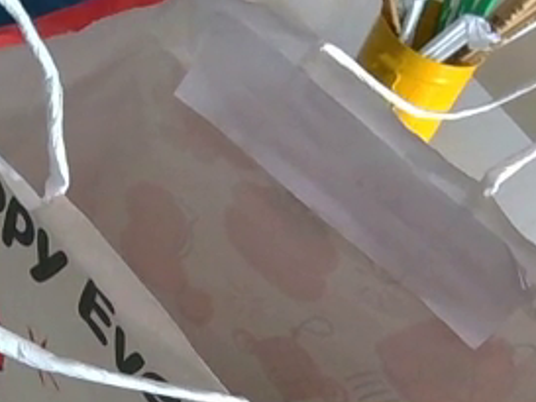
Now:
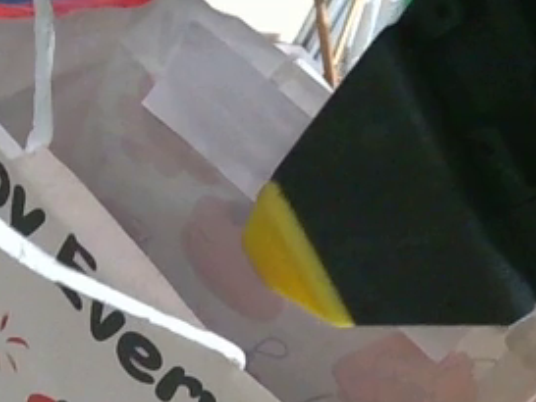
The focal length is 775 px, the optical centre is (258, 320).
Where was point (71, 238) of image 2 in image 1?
[91, 283]
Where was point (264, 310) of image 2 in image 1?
[307, 291]
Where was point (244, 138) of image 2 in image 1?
[276, 126]
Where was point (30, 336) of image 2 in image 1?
hidden
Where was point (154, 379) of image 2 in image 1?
out of view
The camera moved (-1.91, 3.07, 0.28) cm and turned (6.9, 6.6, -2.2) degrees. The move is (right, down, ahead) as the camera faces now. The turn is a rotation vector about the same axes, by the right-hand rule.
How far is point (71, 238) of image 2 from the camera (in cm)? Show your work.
In image 1: (91, 283)
Lens distortion: small
Corrected for the turn = (91, 283) rotated by (-6.9, -6.6, 2.2) degrees = (-6, 368)
Disparity in y = 368 − 238 = 130 px
Pixels from centre = 368 − 320 = 48 px
Depth = (focal length × move down − pixels from centre × move ahead) ÷ disparity = (775 × 3.07 − 48 × 0.28) ÷ 130 = (2379.25 − 13.44) ÷ 130 = 2365.81 ÷ 130 = 18.2 cm
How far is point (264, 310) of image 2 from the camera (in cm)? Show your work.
In image 1: (307, 291)
Lens distortion: small
Corrected for the turn = (307, 291) rotated by (-6.9, -6.6, 2.2) degrees = (217, 385)
Disparity in y = 385 − 310 = 75 px
Pixels from centre = 385 − 320 = 65 px
Depth = (focal length × move down − pixels from centre × move ahead) ÷ disparity = (775 × 3.07 − 65 × 0.28) ÷ 75 = (2379.25 − 18.2) ÷ 75 = 2361.05 ÷ 75 = 31.5 cm
